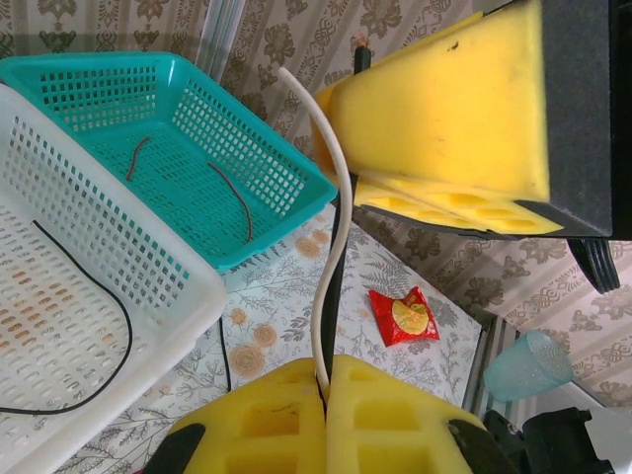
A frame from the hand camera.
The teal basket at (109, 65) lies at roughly 51.2 centimetres from the camera.
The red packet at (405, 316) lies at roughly 54.7 centimetres from the camera.
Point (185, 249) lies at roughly 34.7 centimetres from the camera.
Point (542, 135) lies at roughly 6.3 centimetres from the camera.
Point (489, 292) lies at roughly 68.8 centimetres from the camera.
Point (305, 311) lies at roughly 50.7 centimetres from the camera.
